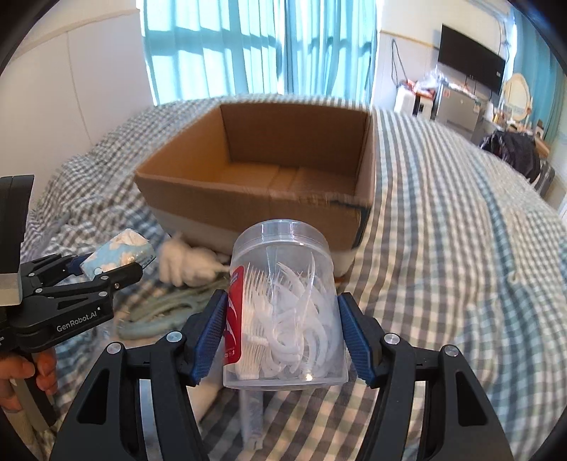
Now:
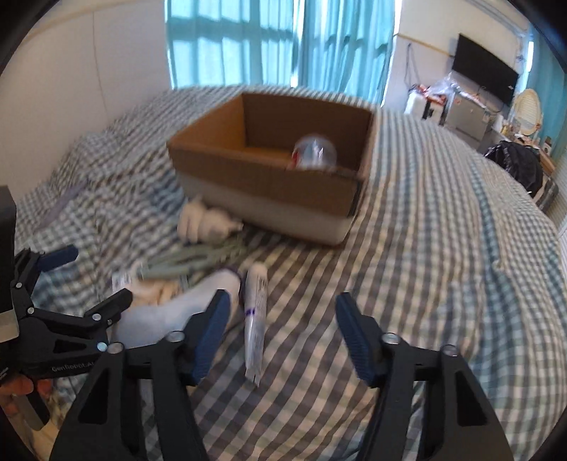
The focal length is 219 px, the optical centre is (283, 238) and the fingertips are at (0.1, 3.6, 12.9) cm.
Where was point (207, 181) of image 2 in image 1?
[184, 217]
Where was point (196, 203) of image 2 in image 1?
[176, 241]
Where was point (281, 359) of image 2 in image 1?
[284, 418]
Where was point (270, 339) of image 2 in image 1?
[271, 398]
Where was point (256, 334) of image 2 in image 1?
[252, 398]
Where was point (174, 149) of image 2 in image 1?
[143, 181]
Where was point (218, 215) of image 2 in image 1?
[201, 255]
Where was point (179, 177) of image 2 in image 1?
[153, 212]
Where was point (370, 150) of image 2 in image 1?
[368, 157]
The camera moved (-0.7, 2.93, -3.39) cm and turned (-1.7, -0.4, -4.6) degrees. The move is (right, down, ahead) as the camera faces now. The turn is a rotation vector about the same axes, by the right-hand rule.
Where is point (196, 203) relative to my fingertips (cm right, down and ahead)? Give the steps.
Match in image 1: (176, 241)
Lens distortion: too large to triangulate
Depth by eye ≈ 24.2 cm
Right of the camera ≈ -10.3 cm
Down from the camera ≈ -4.1 cm
From the fingertips = (right, down, depth) - fingertips = (-10.3, -4.1, 24.2) - (0.1, 3.6, 12.9) = (-10.4, -7.7, 11.3) cm
Is that point where the fingertips would close? no
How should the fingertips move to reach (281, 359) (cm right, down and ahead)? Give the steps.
Match in image 1: (284, 418)
Lens distortion: too large to triangulate
Depth by eye ≈ 15.4 cm
Right of the camera ≈ -0.2 cm
Down from the camera ≈ 9.6 cm
From the fingertips = (right, down, depth) - fingertips = (-0.2, 9.6, 15.4) - (0.1, 3.6, 12.9) = (-0.3, 6.0, 2.5) cm
Is that point where the fingertips would close? no
